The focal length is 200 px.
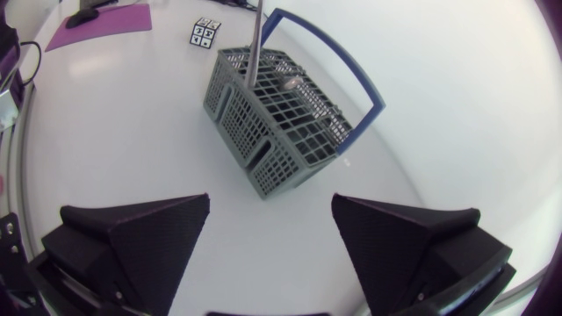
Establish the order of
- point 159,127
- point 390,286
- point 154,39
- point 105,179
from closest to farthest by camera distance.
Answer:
point 390,286
point 105,179
point 159,127
point 154,39

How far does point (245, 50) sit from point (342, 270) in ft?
1.333

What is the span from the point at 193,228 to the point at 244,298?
20.2 centimetres

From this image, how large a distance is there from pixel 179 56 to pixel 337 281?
56.0 cm

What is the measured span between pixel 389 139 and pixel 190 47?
675 mm

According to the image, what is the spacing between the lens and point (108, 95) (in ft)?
0.855

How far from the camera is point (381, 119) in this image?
61.3 centimetres

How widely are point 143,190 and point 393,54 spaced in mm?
727

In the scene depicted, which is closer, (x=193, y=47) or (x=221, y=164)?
(x=221, y=164)

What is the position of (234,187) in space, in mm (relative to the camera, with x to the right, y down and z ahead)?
(-58, 59, 291)

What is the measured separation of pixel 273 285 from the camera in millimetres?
229

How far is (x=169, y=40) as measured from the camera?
1.347ft

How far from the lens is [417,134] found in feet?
1.739

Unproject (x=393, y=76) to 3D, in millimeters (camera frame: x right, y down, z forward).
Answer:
(394, -232, 536)

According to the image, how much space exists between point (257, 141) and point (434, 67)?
58.6cm

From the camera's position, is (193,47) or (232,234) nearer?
(232,234)

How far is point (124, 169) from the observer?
22.2 cm

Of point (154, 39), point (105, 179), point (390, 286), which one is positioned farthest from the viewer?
point (154, 39)

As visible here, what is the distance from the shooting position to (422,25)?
0.394 metres

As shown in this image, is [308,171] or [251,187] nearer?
[308,171]

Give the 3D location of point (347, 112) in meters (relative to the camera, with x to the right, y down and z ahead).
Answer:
(0.234, -0.111, 0.592)

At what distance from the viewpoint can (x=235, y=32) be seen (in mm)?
576

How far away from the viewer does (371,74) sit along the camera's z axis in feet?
1.931
